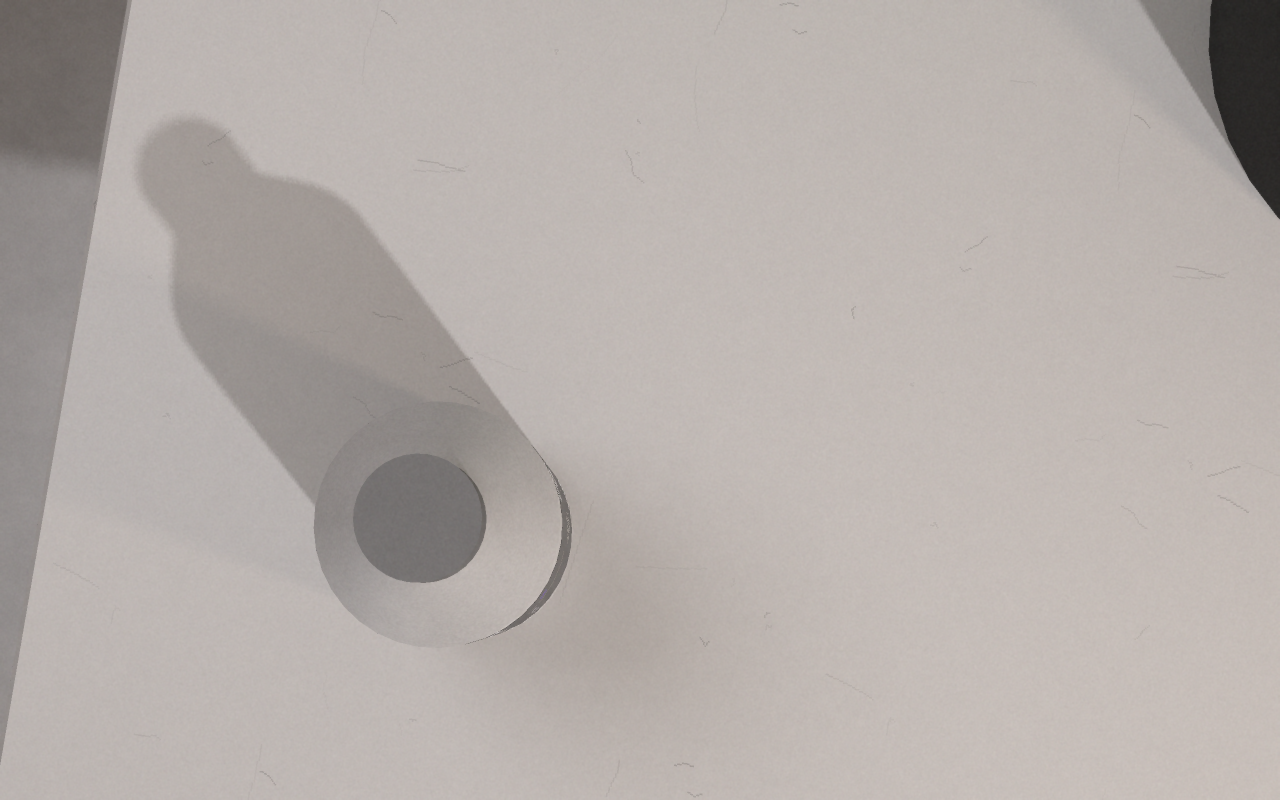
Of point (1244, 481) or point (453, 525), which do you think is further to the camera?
point (1244, 481)

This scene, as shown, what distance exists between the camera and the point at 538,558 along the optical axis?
1.580 feet

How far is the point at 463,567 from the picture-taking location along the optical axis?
456mm

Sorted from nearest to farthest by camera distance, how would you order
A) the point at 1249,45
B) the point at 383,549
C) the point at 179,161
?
the point at 383,549 < the point at 1249,45 < the point at 179,161

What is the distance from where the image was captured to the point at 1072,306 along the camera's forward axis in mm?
590

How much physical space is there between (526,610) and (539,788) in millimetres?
99

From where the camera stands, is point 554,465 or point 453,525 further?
point 554,465

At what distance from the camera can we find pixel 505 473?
0.47 metres

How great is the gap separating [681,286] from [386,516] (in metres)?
0.17

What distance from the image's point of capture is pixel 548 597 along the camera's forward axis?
21.94 inches

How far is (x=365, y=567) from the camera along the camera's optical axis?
46.8cm

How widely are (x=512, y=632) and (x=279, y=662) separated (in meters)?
0.07

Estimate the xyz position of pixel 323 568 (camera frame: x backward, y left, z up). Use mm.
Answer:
(-486, 80, -43)

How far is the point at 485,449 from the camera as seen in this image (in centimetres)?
47.6

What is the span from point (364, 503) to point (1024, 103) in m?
0.26

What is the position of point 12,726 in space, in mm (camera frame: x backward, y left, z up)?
(-578, 189, -98)

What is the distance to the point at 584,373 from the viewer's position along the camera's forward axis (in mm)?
588

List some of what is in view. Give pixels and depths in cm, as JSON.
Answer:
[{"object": "bottle", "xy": [441, 526], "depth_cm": 44.6}]
